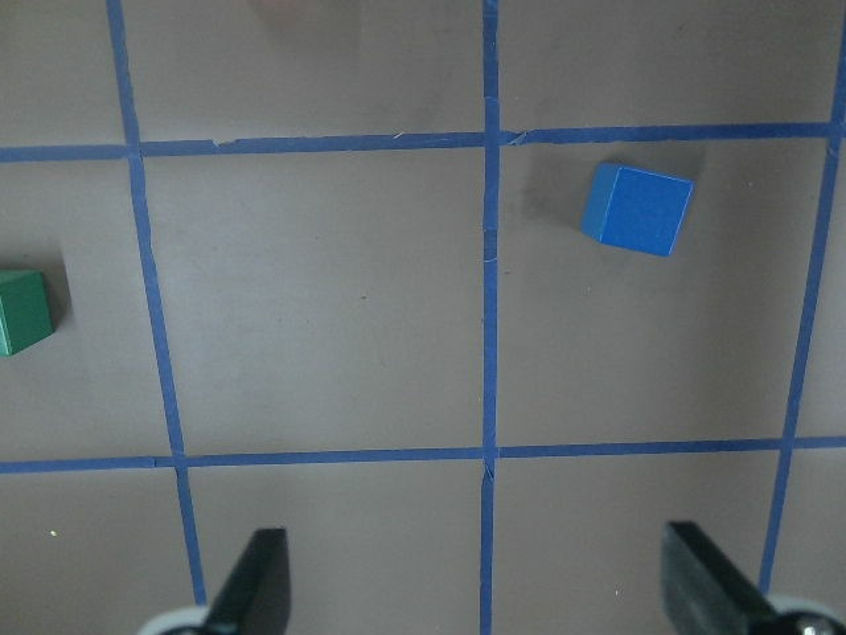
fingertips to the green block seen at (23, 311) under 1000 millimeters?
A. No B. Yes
B
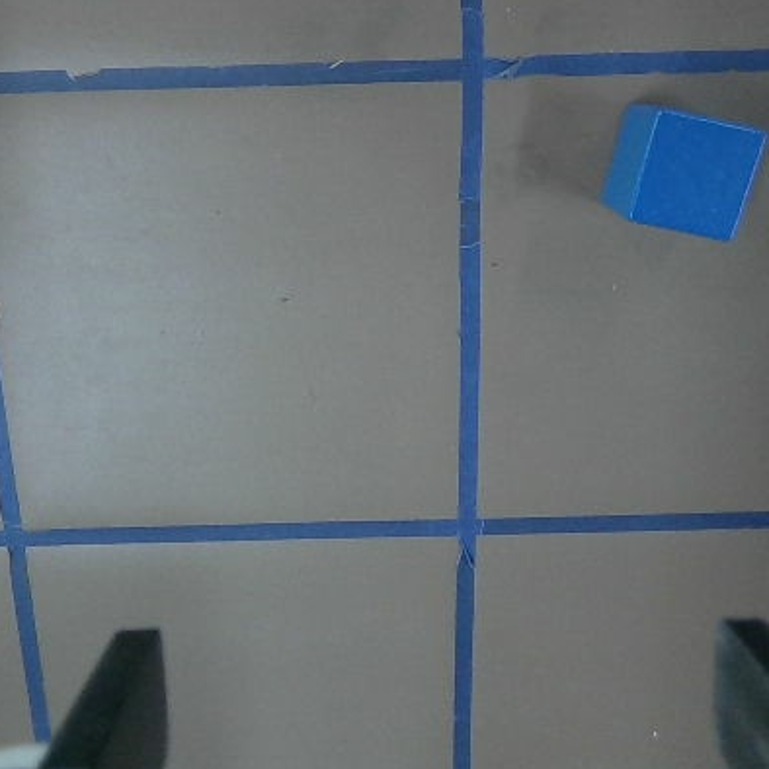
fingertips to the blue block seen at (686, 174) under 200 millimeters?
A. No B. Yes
A
